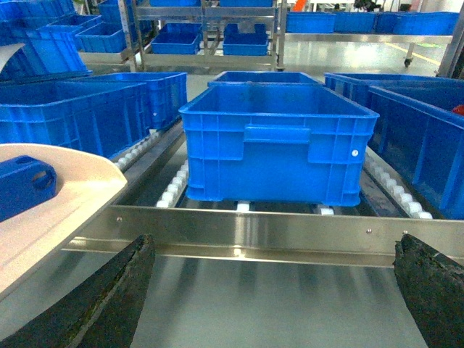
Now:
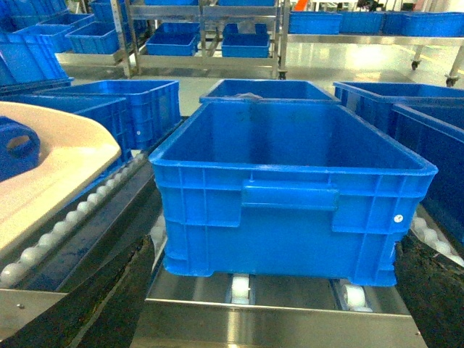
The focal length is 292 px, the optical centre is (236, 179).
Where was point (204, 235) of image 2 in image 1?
[217, 167]
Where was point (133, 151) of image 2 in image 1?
[150, 130]
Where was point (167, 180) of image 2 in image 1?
[191, 126]
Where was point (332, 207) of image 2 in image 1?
[306, 141]
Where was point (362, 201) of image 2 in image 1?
[328, 139]
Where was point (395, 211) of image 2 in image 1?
[351, 146]
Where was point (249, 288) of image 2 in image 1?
[249, 210]
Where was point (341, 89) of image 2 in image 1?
[330, 78]
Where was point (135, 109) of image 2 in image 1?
[152, 93]
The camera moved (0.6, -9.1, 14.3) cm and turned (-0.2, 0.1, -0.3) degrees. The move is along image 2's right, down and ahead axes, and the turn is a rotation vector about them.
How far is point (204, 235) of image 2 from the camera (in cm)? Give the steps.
Match in image 1: (217, 167)
Lens distortion: small
Without the rotation = (217, 167) rotated by (0.2, -0.1, 0.3) degrees = (217, 166)
Disparity in y = 166 − 235 = -69 px
Pixels from centre = 166 − 179 = -13 px
Depth = (focal length × move down − pixels from centre × move ahead) / disparity = (292 × (-9.1) − (-13) × 14.3) / (-69) = (-2657.2 − (-185.9)) / (-69) = -2471.3 / (-69) = 35.8 cm
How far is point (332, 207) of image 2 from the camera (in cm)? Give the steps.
Match in image 1: (306, 141)
Lens distortion: small
Without the rotation = (306, 141) rotated by (0.2, -0.1, 0.3) degrees = (306, 140)
Disparity in y = 140 − 207 = -67 px
Pixels from centre = 140 − 179 = -39 px
Depth = (focal length × move down − pixels from centre × move ahead) / disparity = (292 × (-9.1) − (-39) × 14.3) / (-67) = (-2657.2 − (-557.7)) / (-67) = -2099.5 / (-67) = 31.3 cm
